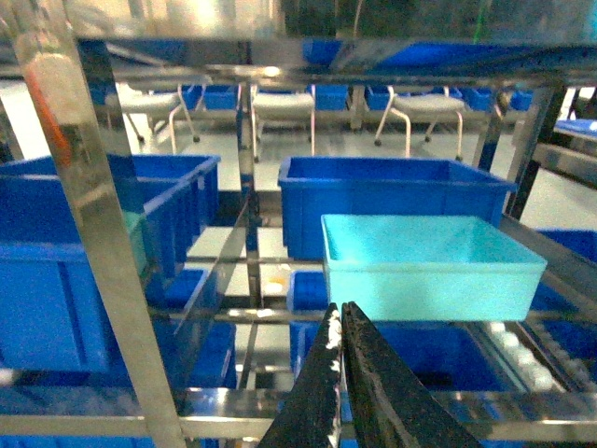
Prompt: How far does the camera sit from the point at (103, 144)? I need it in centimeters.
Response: 24.3

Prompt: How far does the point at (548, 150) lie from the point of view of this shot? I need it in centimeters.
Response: 91.8

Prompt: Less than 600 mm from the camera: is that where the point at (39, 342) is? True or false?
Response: True.

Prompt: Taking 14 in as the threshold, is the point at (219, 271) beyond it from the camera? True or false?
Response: True.

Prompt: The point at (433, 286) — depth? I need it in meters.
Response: 0.554

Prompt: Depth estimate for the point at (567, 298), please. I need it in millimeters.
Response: 690

